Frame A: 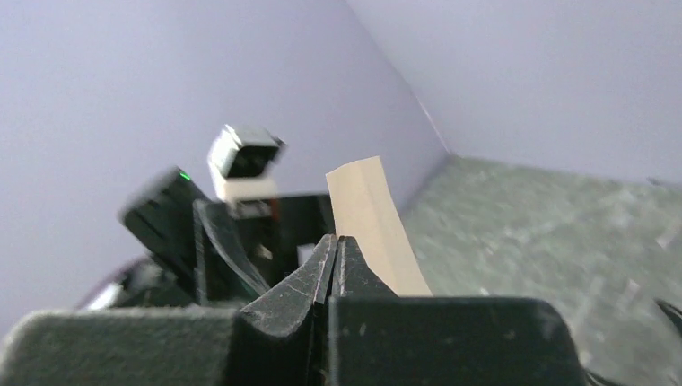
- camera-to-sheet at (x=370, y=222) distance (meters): 0.171
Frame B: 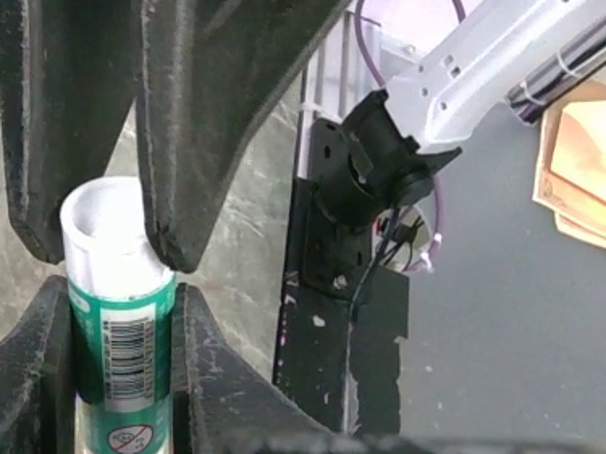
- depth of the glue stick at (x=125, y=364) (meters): 0.095
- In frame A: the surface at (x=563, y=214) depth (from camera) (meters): 0.631
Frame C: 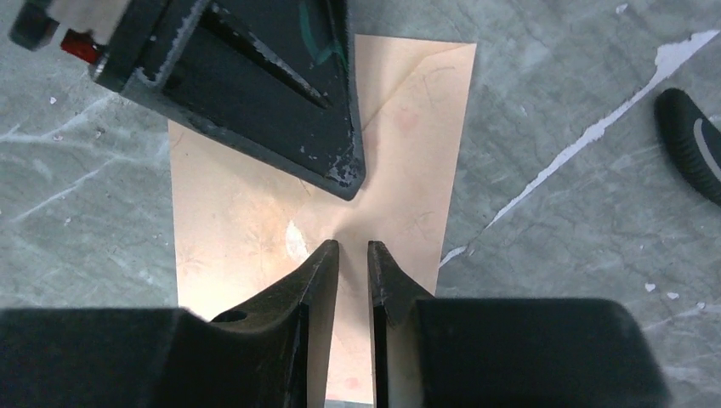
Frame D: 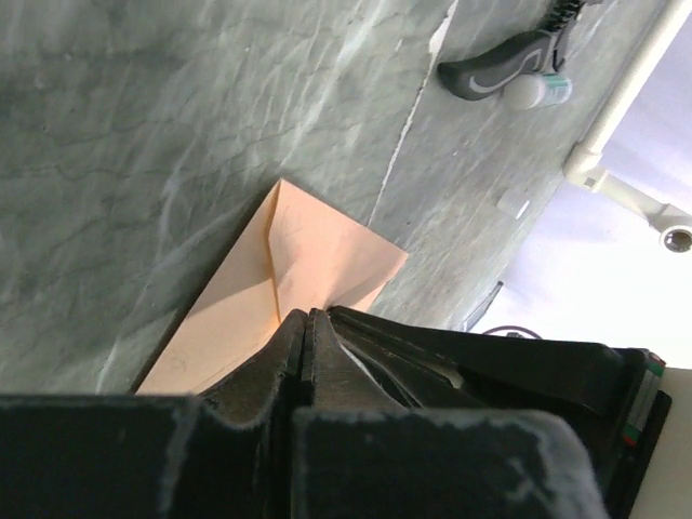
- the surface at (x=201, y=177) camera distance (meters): 0.112
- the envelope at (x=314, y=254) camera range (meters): 0.183
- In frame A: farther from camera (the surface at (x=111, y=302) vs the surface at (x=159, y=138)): surface at (x=159, y=138)
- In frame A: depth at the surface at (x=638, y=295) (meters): 0.474
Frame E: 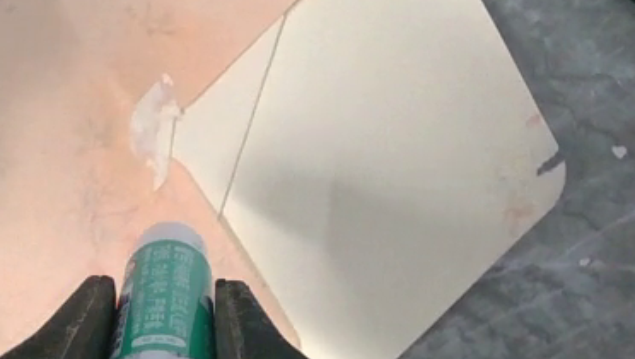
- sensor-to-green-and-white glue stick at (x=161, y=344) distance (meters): 0.117
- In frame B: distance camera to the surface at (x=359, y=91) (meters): 0.808
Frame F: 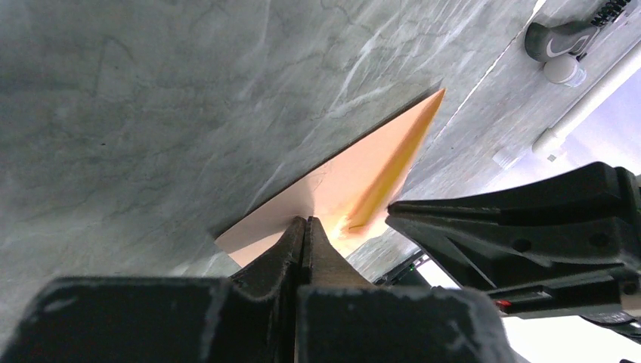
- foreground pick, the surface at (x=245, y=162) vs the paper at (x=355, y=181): surface at (x=245, y=162)
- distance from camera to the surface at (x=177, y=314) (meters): 0.032
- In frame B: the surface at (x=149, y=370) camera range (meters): 0.093
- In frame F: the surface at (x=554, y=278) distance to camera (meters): 0.174
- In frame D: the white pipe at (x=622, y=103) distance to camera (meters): 0.542
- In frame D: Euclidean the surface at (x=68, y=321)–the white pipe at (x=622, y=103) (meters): 0.610
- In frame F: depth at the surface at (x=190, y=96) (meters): 0.068
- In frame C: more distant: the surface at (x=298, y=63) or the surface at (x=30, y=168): surface at (x=30, y=168)
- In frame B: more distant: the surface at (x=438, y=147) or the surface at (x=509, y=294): surface at (x=509, y=294)
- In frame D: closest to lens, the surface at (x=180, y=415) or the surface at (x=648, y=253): surface at (x=180, y=415)
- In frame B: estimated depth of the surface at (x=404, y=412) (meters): 0.625
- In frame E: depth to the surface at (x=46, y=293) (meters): 0.225
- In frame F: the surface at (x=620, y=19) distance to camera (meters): 0.281
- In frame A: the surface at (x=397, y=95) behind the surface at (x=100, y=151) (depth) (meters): 0.207
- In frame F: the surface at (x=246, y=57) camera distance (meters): 0.070
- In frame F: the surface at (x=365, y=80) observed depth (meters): 0.104
